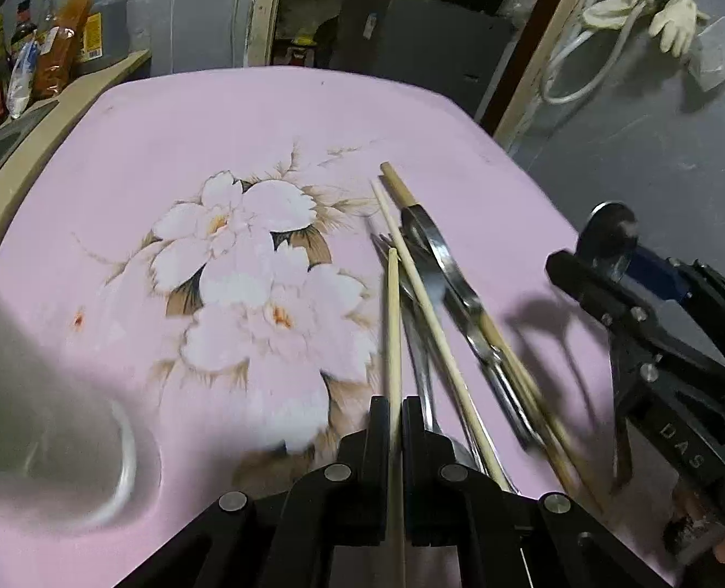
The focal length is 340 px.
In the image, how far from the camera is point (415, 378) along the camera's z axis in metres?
0.147

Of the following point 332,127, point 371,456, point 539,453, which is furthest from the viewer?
point 332,127

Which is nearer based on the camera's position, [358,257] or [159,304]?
[159,304]

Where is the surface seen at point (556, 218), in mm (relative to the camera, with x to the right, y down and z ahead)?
(170, -70, 257)

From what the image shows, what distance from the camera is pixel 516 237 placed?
225 millimetres

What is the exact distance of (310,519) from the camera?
59 millimetres

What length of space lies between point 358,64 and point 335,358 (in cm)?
121.5

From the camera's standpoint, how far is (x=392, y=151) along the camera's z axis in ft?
0.855

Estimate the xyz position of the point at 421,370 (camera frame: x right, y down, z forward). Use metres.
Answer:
(0.027, 0.035, 0.149)

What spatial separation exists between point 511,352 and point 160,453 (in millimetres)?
169

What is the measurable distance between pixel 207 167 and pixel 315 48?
1616 mm

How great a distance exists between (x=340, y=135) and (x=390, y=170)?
69 mm

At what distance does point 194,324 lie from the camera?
0.140 meters

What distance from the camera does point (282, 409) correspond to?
12.5 centimetres

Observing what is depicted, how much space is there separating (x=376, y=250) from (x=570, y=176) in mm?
880

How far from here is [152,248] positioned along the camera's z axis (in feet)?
0.530

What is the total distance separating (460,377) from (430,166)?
184mm

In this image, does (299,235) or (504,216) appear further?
(504,216)

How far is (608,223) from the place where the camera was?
0.117 metres

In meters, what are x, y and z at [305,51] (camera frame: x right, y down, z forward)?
(-0.309, -1.202, 1.329)

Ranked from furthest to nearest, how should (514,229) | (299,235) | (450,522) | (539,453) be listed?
(514,229), (299,235), (539,453), (450,522)

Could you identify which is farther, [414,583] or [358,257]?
[358,257]

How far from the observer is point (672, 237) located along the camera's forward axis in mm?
501
